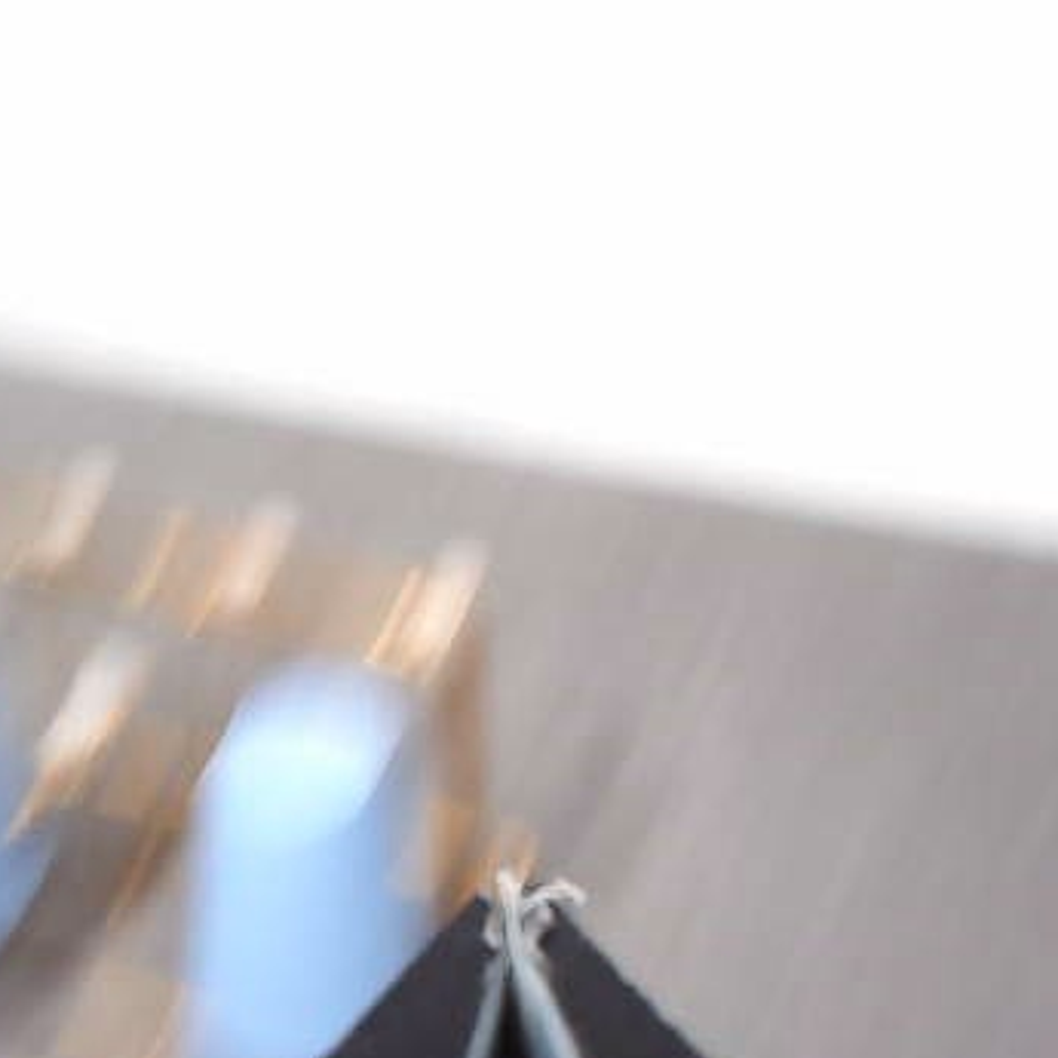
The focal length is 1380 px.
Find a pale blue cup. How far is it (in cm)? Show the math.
Pixel: (305, 847)
Edge pixels: (192, 889), (424, 897)
Size in pixels = √((424 - 192)² + (897 - 889)²) = 232 px
Physical size ≈ 7.6 cm
Depth = focal length × physical size / size in pixels = 1380 × 7.6 / 232 = 45.2 cm
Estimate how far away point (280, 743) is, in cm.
42.6
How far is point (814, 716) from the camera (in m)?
0.667
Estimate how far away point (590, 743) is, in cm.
64.9
